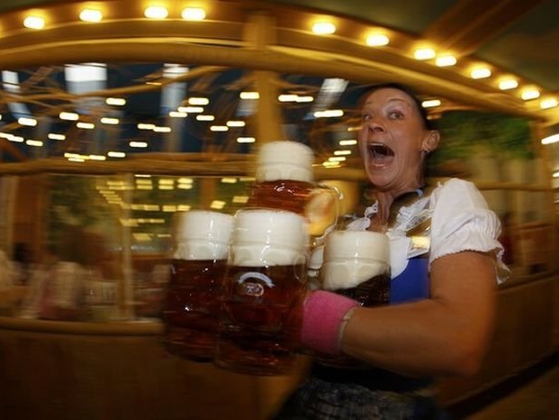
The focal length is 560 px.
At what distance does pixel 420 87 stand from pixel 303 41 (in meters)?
1.85

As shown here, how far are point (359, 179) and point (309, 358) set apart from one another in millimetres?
966

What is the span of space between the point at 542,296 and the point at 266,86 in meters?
2.31

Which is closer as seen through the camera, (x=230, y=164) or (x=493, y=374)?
(x=230, y=164)

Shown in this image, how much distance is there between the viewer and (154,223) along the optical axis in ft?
6.87

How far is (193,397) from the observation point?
6.66 ft

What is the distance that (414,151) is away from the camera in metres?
1.23

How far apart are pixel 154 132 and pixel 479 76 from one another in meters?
3.19

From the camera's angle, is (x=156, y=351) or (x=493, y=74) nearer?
(x=156, y=351)

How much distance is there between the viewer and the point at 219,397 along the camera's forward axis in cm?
203

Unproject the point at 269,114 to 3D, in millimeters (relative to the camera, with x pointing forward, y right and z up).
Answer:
(2042, -36, 350)

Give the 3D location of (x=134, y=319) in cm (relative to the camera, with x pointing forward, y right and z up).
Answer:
(203, -52, -40)

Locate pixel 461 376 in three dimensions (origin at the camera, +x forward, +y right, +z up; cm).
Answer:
(86, 28, -26)

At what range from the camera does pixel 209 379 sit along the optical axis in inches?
79.2

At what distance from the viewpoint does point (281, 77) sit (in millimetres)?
2006

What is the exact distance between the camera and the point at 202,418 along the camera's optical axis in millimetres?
2042

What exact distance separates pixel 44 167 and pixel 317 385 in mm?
1427

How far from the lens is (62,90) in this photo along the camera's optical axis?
2108 millimetres

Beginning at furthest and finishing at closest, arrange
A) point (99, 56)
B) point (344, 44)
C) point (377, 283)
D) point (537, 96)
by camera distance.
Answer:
point (537, 96) → point (344, 44) → point (99, 56) → point (377, 283)

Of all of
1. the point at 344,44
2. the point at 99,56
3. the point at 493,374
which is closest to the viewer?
the point at 99,56

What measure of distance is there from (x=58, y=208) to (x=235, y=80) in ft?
2.72

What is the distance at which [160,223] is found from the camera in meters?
2.10
